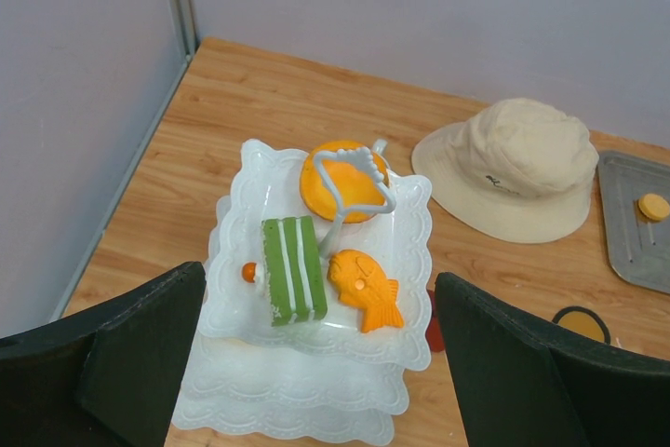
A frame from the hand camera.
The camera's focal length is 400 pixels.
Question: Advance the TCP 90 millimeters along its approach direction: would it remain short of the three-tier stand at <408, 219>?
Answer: yep

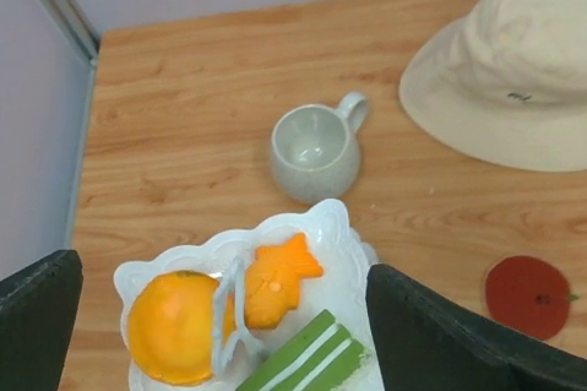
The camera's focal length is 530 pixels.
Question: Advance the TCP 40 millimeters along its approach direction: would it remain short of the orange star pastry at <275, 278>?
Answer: yep

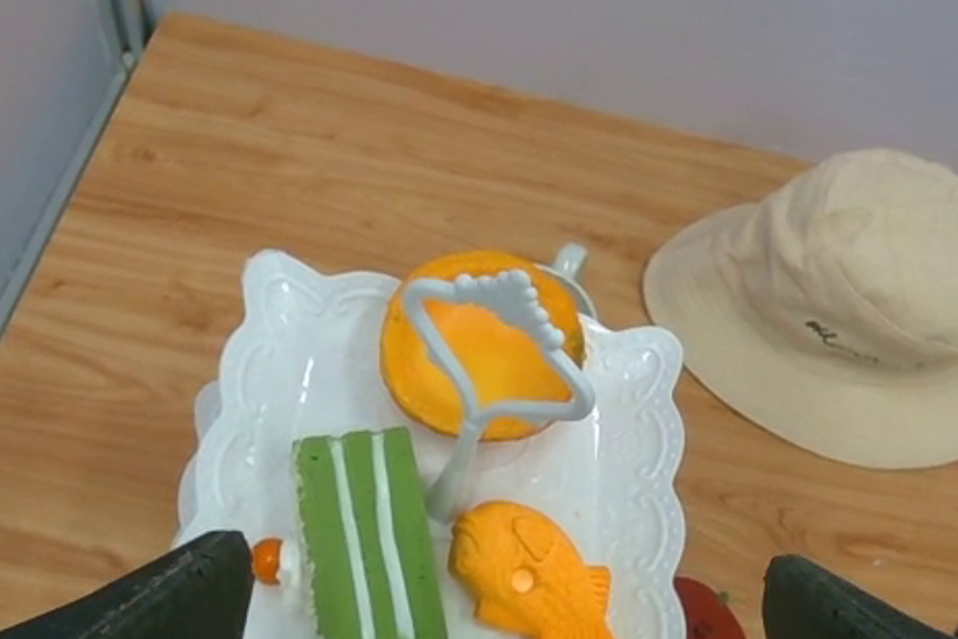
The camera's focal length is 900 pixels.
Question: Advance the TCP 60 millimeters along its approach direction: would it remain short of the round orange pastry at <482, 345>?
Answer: yep

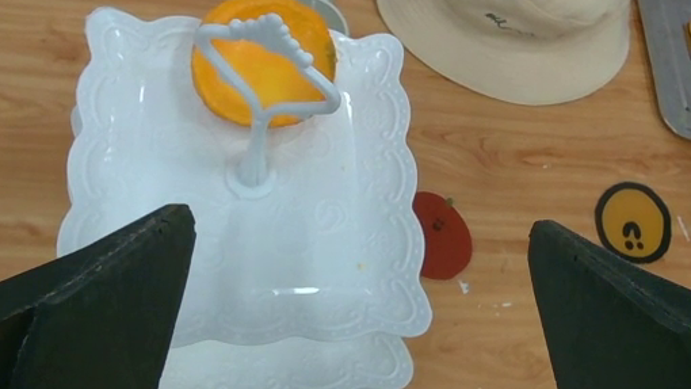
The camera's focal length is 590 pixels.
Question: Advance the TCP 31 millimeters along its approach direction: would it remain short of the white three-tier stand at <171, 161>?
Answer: yep

